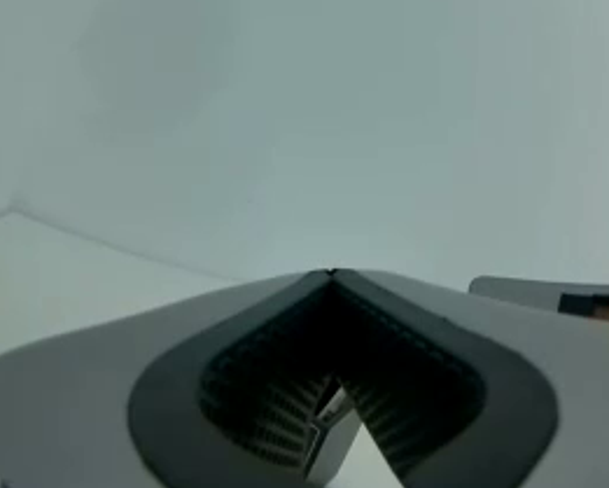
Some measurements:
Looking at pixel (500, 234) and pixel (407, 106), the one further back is pixel (500, 234).
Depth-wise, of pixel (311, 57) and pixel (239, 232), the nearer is pixel (311, 57).
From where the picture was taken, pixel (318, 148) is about 63.6 cm away.
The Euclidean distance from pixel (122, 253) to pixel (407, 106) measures 59.9 cm.
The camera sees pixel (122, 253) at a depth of 61.0 cm.
